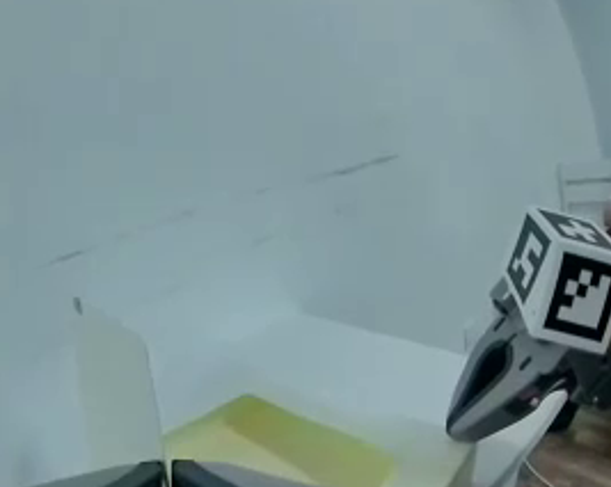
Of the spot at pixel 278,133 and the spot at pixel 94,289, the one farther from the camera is the spot at pixel 278,133.
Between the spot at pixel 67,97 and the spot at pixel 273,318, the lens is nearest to the spot at pixel 67,97.
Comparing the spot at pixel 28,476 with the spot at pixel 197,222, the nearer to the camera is the spot at pixel 28,476.
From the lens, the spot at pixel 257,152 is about 84 cm away.
